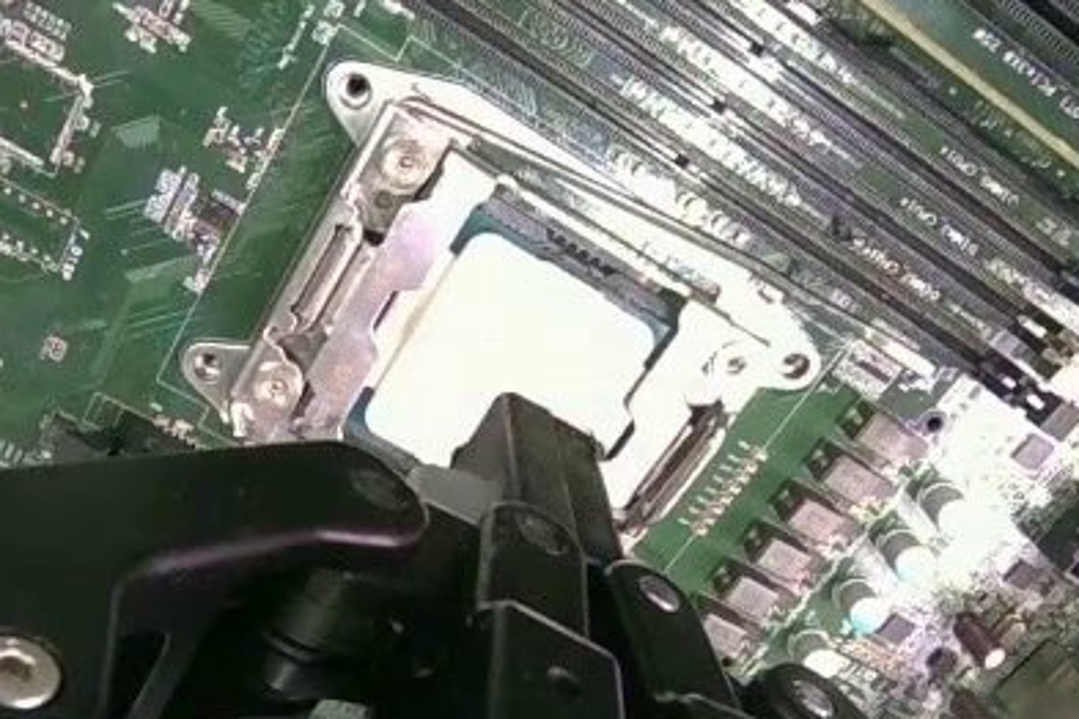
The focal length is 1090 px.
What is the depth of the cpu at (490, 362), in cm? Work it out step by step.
True size ≈ 4.4 cm
Edge pixels: (412, 318), (617, 435)
Size in pixels = sqrt((617 - 412)^2 + (435 - 318)^2) = 236 px
Depth = focal length * true size / size in pixels = 1090 * 4.4 / 236 = 20.3 cm
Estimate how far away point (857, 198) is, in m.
0.190
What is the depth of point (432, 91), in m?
0.180
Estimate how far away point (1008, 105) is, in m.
0.184
